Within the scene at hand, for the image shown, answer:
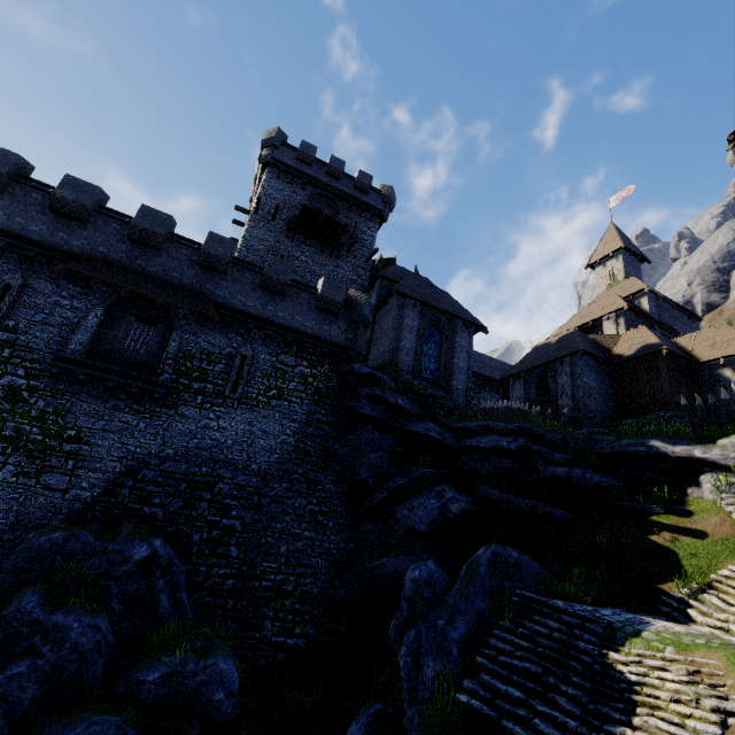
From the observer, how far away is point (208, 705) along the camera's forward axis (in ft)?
34.2

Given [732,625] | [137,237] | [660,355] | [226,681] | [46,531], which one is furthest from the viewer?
[660,355]

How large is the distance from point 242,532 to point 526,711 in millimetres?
11263

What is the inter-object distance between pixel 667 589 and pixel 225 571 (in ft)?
49.5

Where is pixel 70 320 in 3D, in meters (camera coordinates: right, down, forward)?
(-12.31, -1.93, 15.24)

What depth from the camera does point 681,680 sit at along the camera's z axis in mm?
7230

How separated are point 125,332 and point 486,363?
34104 mm

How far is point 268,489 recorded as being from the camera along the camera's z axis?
1623 cm

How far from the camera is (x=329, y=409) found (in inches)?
735

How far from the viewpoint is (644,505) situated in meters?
14.5

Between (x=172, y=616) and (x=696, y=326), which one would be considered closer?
(x=172, y=616)

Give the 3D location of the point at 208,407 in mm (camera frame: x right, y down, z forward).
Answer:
(-7128, 1776, 16469)

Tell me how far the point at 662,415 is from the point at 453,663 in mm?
18654

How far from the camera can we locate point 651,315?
2955cm

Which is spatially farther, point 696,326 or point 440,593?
point 696,326

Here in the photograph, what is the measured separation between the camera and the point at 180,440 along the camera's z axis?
51.3ft

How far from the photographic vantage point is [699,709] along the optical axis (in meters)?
6.66

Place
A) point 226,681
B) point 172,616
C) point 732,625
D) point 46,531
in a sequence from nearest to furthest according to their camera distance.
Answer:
point 732,625, point 226,681, point 46,531, point 172,616

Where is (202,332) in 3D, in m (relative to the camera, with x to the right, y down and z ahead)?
(-7.76, -1.65, 17.31)

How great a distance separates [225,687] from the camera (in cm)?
1075

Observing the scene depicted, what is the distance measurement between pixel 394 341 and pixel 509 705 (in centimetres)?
1641

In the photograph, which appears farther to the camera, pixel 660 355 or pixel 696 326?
pixel 696 326

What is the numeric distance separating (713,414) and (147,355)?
2507 cm
